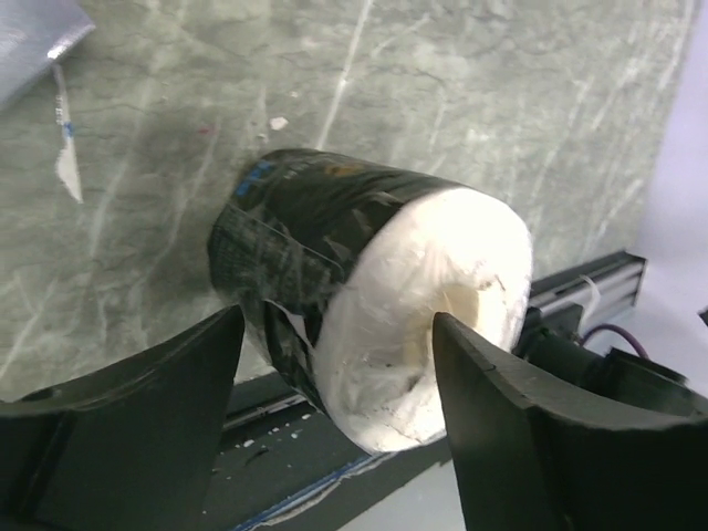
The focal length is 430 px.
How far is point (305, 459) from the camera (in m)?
0.281
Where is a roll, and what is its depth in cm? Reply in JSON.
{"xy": [340, 253], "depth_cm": 12.6}
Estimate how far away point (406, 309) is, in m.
0.133
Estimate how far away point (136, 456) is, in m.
0.079
